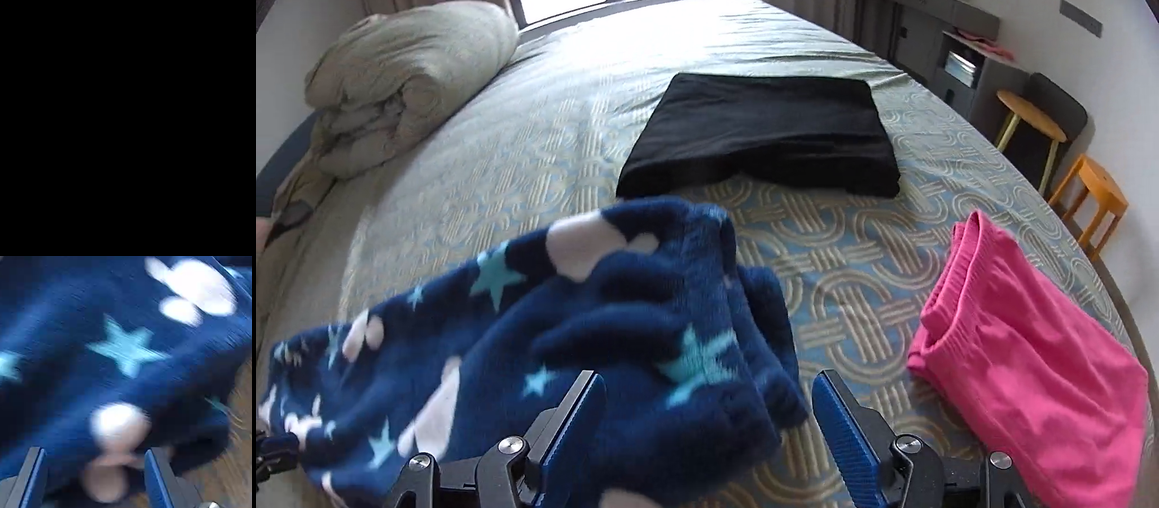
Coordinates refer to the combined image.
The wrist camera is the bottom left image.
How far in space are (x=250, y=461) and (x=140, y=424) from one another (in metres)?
0.159

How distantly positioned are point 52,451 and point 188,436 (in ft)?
0.275

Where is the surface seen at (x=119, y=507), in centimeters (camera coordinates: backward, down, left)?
(-16.9, 7.8, 0.3)

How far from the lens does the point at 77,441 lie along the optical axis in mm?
137

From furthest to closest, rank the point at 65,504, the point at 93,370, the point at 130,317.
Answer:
the point at 130,317
the point at 93,370
the point at 65,504

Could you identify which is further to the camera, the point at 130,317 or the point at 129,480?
the point at 130,317

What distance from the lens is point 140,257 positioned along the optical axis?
9.68 inches

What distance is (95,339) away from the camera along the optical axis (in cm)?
18.4

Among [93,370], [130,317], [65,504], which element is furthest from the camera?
[130,317]

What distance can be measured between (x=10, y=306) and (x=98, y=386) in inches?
3.09

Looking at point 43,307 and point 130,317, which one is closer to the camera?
point 43,307

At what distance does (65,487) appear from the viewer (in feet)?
0.465

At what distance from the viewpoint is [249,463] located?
0.810ft

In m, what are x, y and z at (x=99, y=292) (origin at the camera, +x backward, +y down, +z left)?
(-0.204, -0.066, 0.018)

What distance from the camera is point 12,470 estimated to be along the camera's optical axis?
0.429ft

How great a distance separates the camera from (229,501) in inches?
8.52

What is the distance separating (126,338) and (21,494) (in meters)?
0.135

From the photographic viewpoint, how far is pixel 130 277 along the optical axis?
22.9 centimetres

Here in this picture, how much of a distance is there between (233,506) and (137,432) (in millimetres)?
138

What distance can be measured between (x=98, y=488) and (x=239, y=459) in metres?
0.149

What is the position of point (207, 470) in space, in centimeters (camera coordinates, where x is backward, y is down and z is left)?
(-21.8, 7.0, -6.6)

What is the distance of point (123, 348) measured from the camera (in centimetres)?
18.9
